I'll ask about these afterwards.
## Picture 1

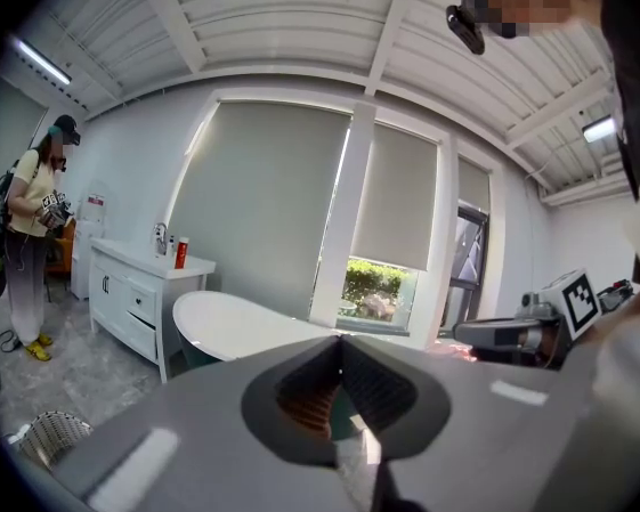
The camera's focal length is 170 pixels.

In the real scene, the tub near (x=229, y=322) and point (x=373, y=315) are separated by 1.28 m, point to point.
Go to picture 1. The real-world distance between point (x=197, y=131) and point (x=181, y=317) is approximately 1.86 m.
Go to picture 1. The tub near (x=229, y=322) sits 1.07 m from the camera.
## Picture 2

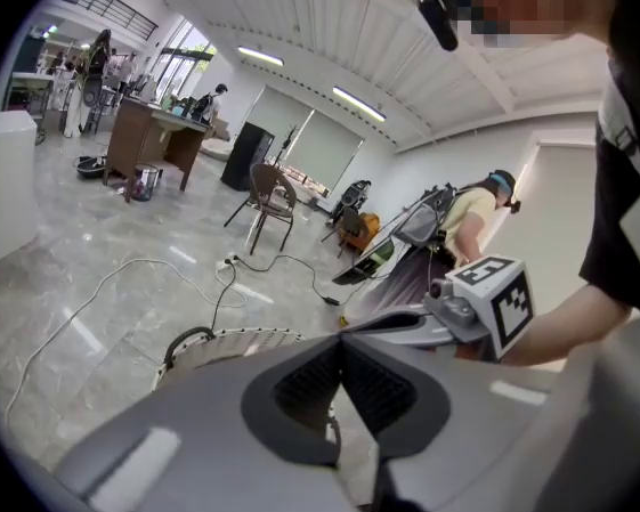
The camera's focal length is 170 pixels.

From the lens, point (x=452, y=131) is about 1.83 m away.
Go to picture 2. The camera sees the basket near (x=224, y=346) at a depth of 0.37 m.
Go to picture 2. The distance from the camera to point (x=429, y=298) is 0.17 m.
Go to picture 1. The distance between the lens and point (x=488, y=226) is 1.46 m.
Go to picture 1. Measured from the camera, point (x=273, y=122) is 1.43 m away.
